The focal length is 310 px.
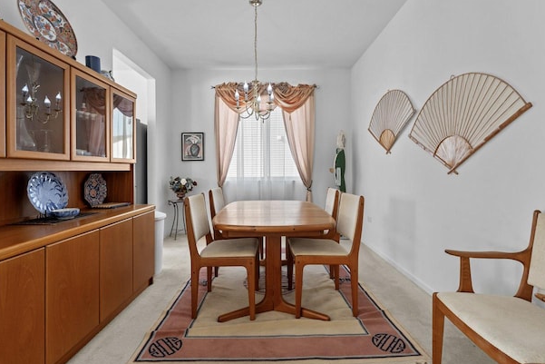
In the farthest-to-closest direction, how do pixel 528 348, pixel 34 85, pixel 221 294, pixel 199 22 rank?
pixel 199 22, pixel 221 294, pixel 34 85, pixel 528 348

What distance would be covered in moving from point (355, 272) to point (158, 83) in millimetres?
3749

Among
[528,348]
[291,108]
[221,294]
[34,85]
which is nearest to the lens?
[528,348]

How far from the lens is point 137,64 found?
3748 millimetres

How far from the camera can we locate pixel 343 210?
2615 millimetres

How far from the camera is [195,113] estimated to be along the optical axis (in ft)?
16.5

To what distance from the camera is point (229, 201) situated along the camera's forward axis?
16.7 feet

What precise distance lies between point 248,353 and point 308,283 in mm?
1160

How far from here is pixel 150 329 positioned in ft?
6.71

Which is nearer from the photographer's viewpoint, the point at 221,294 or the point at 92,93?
the point at 92,93

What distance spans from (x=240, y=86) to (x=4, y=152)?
12.6 feet

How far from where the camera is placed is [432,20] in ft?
8.74

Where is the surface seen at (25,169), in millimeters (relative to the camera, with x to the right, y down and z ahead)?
(-1237, -64, 1537)

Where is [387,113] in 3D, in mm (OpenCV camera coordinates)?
(1299, -770, 3546)

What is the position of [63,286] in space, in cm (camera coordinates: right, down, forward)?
(-108, 54, 160)

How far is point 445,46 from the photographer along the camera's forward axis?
2474 millimetres

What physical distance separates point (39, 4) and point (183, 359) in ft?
8.37

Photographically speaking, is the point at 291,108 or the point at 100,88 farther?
the point at 291,108

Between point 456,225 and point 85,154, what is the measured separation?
2701 millimetres

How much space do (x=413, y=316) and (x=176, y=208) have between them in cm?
373

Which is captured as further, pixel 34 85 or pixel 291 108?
pixel 291 108

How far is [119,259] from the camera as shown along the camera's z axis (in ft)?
7.18

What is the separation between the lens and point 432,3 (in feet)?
8.72
